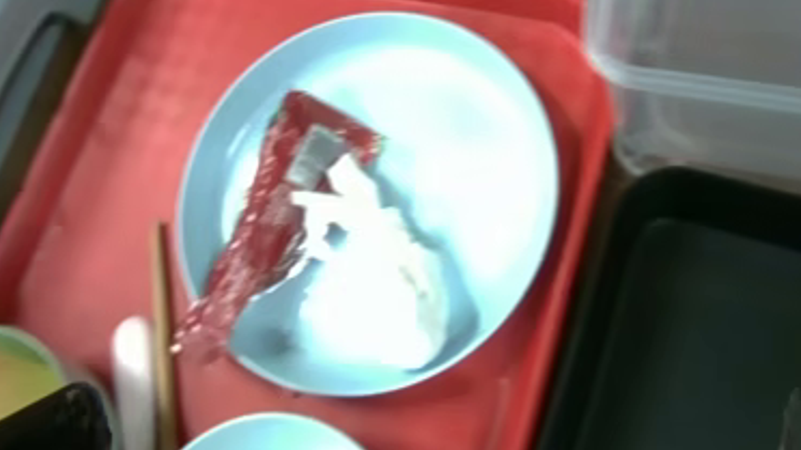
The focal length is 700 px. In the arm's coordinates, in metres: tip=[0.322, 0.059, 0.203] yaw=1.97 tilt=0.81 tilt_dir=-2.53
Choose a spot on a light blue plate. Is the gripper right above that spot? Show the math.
Light blue plate: pixel (403, 69)
Spot straight below the gripper: (550, 425)
Offset right in the image ≈ -0.067 m
Offset up in the image ≈ 0.170 m
Image right, in the arm's axes = (cos(yaw), sin(yaw)) = (cos(1.97), sin(1.97)) = (-0.389, 0.921)
Image up, in the arm's axes = (-sin(yaw), cos(yaw)) = (-0.921, -0.389)
Move = offset right * image right + offset up * image up = -0.067 * (-0.389, 0.921) + 0.170 * (-0.921, -0.389) = (-0.131, -0.128) m
Target = tip + move = (0.322, 0.059) + (-0.131, -0.128) = (0.191, -0.069) m
Length of the move = sqrt((-0.131)^2 + (-0.128)^2) = 0.183 m
Lined up (within 0.02 m)? 0.183 >= 0.02, so no
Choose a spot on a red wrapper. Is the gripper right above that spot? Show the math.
Red wrapper: pixel (313, 134)
Spot straight below the gripper: (550, 425)
Offset right in the image ≈ -0.107 m
Offset up in the image ≈ 0.131 m
Image right, in the arm's axes = (cos(yaw), sin(yaw)) = (cos(1.97), sin(1.97)) = (-0.389, 0.921)
Image up, in the arm's axes = (-sin(yaw), cos(yaw)) = (-0.921, -0.389)
Move = offset right * image right + offset up * image up = -0.107 * (-0.389, 0.921) + 0.131 * (-0.921, -0.389) = (-0.079, -0.150) m
Target = tip + move = (0.322, 0.059) + (-0.079, -0.150) = (0.243, -0.091) m
Length of the move = sqrt((-0.079)^2 + (-0.150)^2) = 0.170 m
Lined up (within 0.02 m)? 0.170 >= 0.02, so no
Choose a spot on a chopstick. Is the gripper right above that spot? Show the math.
Chopstick: pixel (164, 392)
Spot straight below the gripper: (550, 425)
Offset right in the image ≈ -0.182 m
Offset up in the image ≈ 0.014 m
Image right, in the arm's axes = (cos(yaw), sin(yaw)) = (cos(1.97), sin(1.97)) = (-0.389, 0.921)
Image up, in the arm's axes = (-sin(yaw), cos(yaw)) = (-0.921, -0.389)
Move = offset right * image right + offset up * image up = -0.182 * (-0.389, 0.921) + 0.014 * (-0.921, -0.389) = (0.058, -0.173) m
Target = tip + move = (0.322, 0.059) + (0.058, -0.173) = (0.380, -0.114) m
Length of the move = sqrt(0.058^2 + (-0.173)^2) = 0.182 m
Lined up (within 0.02 m)? 0.182 >= 0.02, so no
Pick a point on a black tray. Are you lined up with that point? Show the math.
Black tray: pixel (767, 293)
Spot straight below the gripper: (550, 425)
Offset right in the image ≈ 0.089 m
Offset up in the image ≈ 0.051 m
Image right, in the arm's axes = (cos(yaw), sin(yaw)) = (cos(1.97), sin(1.97)) = (-0.389, 0.921)
Image up, in the arm's axes = (-sin(yaw), cos(yaw)) = (-0.921, -0.389)
Move = offset right * image right + offset up * image up = 0.089 * (-0.389, 0.921) + 0.051 * (-0.921, -0.389) = (-0.082, 0.062) m
Target = tip + move = (0.322, 0.059) + (-0.082, 0.062) = (0.240, 0.121) m
Length of the move = sqrt((-0.082)^2 + 0.062^2) = 0.103 m
Lined up (within 0.02 m)? 0.103 >= 0.02, so no
